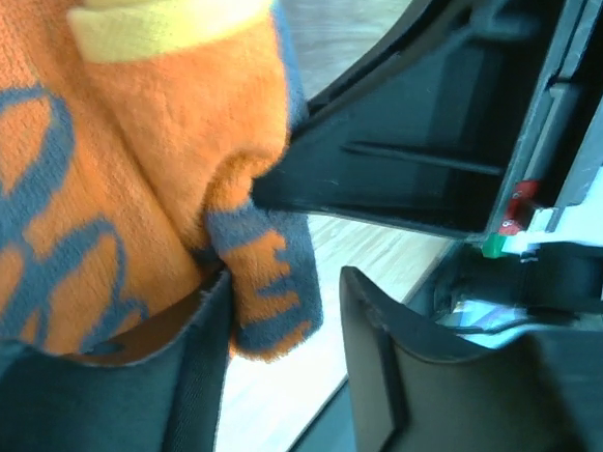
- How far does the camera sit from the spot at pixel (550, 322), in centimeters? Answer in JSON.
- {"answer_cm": 38.6}
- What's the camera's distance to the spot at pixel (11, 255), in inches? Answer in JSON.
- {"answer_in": 4.1}
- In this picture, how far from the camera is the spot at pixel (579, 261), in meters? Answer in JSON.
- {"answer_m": 0.379}
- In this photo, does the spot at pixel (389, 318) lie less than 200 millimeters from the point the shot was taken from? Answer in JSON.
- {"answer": true}
